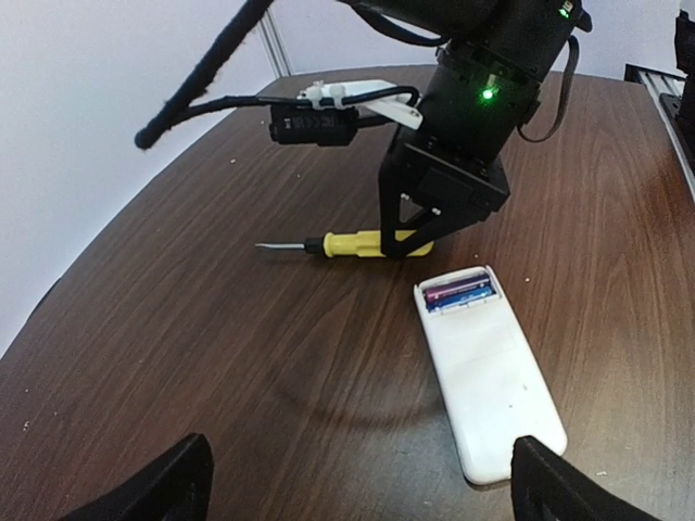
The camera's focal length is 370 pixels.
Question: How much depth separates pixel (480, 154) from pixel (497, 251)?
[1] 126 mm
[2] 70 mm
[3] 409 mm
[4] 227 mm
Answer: 2

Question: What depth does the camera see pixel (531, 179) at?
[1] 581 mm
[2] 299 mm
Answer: 2

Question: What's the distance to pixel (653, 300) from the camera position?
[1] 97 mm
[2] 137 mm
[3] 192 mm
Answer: 3

